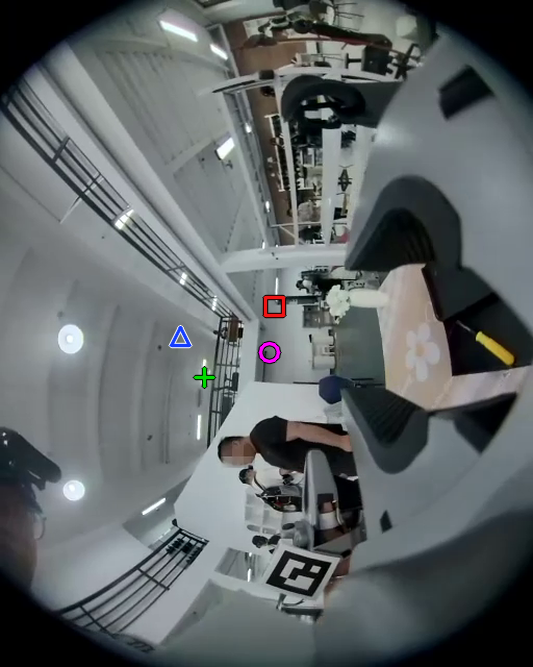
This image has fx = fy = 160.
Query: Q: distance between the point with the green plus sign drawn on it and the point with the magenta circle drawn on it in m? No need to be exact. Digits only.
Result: 4.3
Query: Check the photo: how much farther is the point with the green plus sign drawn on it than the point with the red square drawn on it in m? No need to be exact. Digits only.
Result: 1.7
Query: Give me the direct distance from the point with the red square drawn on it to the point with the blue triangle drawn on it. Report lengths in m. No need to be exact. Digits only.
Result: 4.1
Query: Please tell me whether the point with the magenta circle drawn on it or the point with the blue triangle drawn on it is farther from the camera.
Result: point with the blue triangle drawn on it
